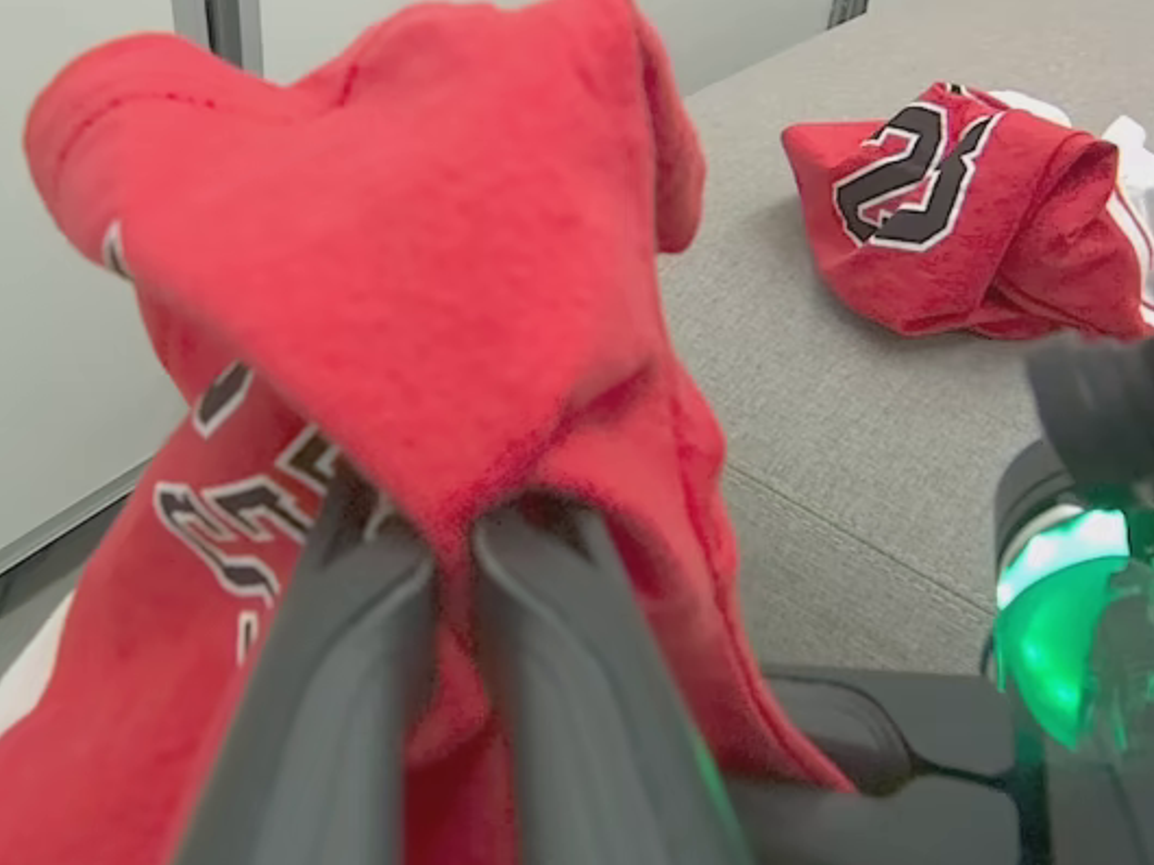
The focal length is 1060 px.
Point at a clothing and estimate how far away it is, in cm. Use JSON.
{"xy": [972, 212], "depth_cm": 43.0}
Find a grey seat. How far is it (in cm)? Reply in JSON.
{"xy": [876, 419], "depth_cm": 44.0}
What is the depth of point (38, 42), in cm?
61.5
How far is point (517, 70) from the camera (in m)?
0.09
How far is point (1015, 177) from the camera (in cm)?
42.1
